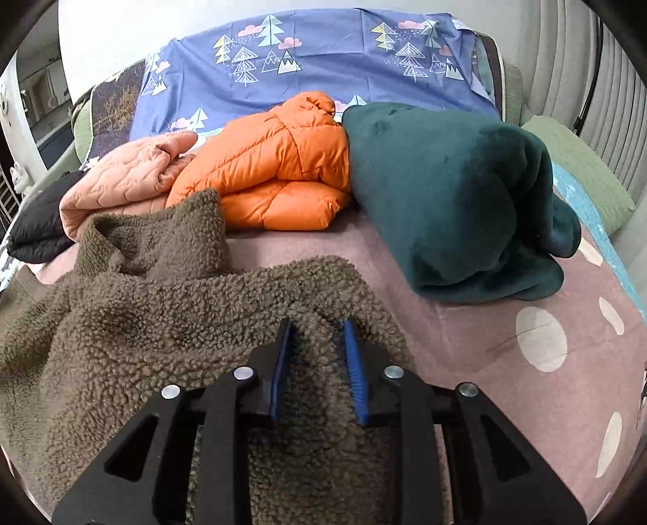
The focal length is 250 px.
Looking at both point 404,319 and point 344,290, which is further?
point 404,319

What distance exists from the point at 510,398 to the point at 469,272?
0.11m

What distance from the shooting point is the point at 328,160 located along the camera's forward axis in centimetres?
23.4

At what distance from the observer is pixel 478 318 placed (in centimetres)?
17.5

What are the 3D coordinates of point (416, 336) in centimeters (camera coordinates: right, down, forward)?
(7.2, 5.4, 17.1)

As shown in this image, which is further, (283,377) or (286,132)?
(286,132)

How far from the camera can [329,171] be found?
0.24 metres

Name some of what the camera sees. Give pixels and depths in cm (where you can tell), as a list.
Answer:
- pink dotted bedcover (485, 323): 17.1 cm
- peach quilted jacket (125, 178): 25.7 cm
- green pillow (578, 174)
- orange puffer (275, 174): 23.8 cm
- brown fleece jacket (134, 323): 12.3 cm
- blue tree-print sheet (324, 61): 65.5 cm

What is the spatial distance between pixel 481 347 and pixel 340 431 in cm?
13.9

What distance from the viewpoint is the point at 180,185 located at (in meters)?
0.25

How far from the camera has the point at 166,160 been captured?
11.39 inches

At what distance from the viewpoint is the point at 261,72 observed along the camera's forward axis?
0.68m

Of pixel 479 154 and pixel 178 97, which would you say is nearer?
pixel 479 154

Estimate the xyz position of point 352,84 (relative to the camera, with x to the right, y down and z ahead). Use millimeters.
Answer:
(111, -615, 689)

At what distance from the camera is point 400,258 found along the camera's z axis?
6.83 inches

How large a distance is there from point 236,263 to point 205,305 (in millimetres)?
95

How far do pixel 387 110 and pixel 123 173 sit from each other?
1.166 ft

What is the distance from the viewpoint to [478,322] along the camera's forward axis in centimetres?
17.2
